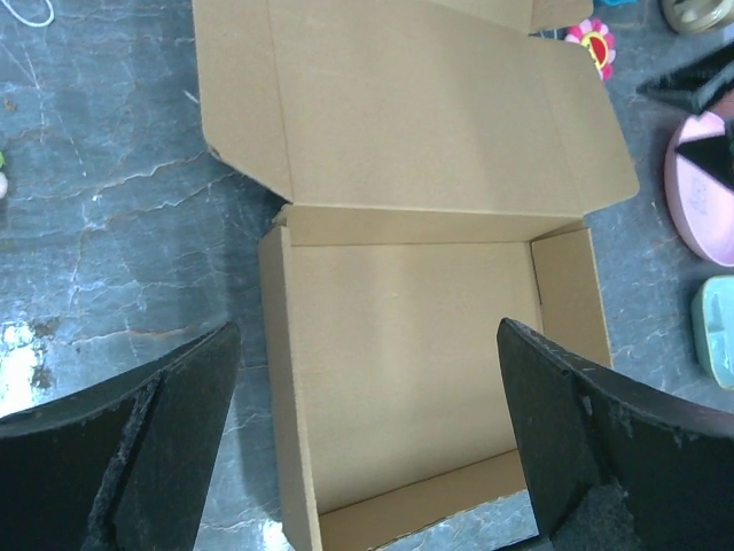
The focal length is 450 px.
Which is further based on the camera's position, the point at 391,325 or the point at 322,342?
the point at 391,325

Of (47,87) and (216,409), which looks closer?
(216,409)

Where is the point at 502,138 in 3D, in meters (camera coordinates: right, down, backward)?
(0.099, -0.106, -0.342)

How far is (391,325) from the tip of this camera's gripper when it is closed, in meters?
0.186

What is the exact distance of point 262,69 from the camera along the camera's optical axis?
0.248 metres

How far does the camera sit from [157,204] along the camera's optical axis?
0.267 m

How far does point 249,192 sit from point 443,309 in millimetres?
172

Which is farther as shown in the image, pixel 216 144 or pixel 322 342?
pixel 322 342

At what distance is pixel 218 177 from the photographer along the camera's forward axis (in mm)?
286

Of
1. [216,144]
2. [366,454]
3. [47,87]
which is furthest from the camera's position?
[366,454]

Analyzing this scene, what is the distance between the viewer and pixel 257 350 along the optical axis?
0.941ft

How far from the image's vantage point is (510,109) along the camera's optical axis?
1.168ft

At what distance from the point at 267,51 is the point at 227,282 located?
0.140 metres

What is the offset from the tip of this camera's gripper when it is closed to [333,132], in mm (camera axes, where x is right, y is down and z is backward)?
(-22, -105, -118)

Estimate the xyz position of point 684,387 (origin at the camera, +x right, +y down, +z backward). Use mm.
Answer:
(367, 130, -525)

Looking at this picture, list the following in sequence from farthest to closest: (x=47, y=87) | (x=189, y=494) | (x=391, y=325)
(x=391, y=325)
(x=47, y=87)
(x=189, y=494)

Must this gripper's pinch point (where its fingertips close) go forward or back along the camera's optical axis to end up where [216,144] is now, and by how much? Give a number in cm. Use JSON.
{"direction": "forward", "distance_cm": 5.5}

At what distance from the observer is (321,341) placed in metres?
0.307

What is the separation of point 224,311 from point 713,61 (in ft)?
1.322

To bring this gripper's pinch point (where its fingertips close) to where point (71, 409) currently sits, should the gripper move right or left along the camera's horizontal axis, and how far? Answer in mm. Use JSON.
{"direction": "left", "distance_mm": 53}

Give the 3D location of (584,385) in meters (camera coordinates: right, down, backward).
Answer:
(0.044, 0.022, -0.092)

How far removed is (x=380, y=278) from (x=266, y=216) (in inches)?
3.68

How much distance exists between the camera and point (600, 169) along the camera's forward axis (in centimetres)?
37.7

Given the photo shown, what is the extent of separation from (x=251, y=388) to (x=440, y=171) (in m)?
0.188

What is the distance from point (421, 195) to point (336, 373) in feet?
0.434

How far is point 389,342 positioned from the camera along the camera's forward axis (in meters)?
0.331

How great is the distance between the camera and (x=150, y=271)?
0.857ft
